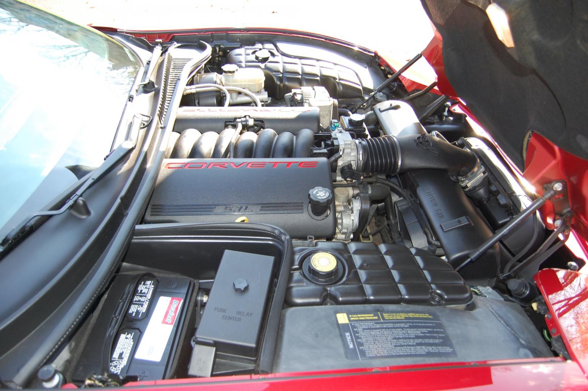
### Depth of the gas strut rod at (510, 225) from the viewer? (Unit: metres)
1.07 m.

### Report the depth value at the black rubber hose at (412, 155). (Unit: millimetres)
1235 mm.

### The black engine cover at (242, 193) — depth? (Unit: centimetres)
115 cm.

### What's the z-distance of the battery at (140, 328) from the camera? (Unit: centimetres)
87 cm.

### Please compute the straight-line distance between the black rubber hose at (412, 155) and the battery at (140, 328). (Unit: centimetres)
76 cm.

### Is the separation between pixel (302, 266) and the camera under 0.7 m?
No.

